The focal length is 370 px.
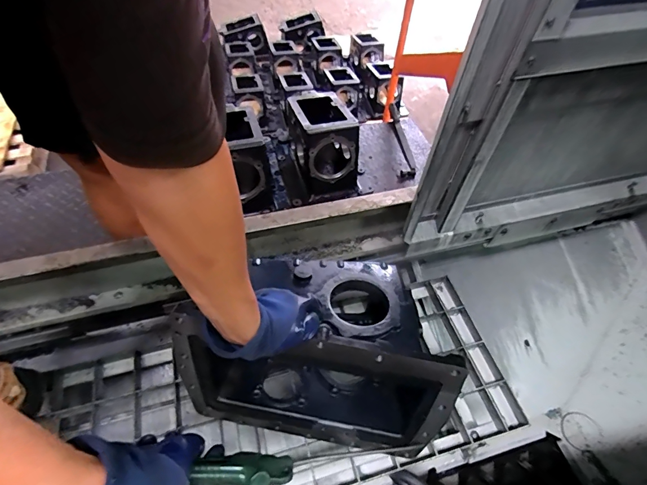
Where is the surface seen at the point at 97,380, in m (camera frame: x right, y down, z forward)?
(-0.417, 0.254, 0.680)

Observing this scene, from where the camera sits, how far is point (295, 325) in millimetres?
437

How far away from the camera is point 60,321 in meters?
0.73

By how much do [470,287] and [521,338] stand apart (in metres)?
0.18

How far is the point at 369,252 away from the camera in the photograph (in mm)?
852

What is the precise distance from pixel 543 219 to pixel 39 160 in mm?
2248

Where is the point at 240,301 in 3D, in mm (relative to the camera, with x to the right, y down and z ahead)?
(-82, 58, 361)

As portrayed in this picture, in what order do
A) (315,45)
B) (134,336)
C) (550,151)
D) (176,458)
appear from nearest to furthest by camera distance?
1. (176,458)
2. (550,151)
3. (134,336)
4. (315,45)

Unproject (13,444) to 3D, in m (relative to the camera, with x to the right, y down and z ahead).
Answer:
(-0.212, 0.138, 0.252)

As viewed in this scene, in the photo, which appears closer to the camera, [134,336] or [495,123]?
[495,123]

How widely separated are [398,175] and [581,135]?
2.007 feet

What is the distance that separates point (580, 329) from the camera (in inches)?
39.71

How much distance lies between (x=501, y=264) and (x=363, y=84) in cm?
155.5

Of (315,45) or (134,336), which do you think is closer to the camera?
(134,336)

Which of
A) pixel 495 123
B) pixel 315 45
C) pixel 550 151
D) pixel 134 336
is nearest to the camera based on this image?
pixel 495 123

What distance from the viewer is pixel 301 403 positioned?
60.5 centimetres

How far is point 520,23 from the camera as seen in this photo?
47.5cm

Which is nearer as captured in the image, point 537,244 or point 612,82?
point 612,82

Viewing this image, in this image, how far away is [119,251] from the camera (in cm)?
64.4

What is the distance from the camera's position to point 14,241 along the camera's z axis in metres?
1.04

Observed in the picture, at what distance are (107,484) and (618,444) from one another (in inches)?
43.28

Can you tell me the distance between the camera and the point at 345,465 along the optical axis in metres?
0.62

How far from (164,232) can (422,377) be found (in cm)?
34.9
